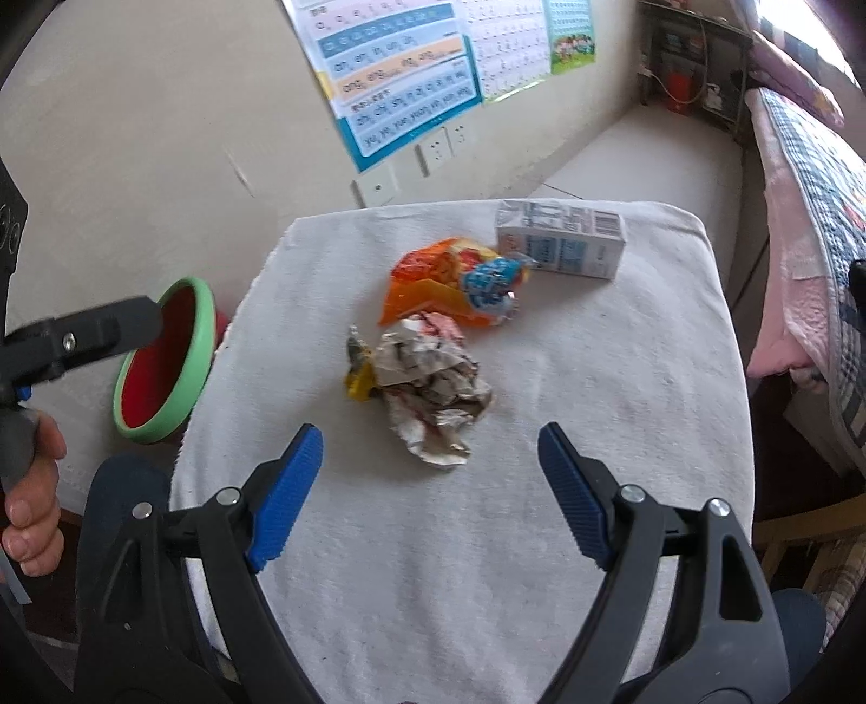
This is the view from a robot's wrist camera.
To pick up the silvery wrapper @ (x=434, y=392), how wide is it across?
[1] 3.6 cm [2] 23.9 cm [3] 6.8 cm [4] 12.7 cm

3

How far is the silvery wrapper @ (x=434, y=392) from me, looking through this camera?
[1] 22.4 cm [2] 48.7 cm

1

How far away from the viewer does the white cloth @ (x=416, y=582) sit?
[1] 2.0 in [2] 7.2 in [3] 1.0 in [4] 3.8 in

2

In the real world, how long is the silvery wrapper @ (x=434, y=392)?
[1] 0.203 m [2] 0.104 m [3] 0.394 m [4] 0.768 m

2

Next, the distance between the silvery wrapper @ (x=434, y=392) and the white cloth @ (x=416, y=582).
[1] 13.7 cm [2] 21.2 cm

1

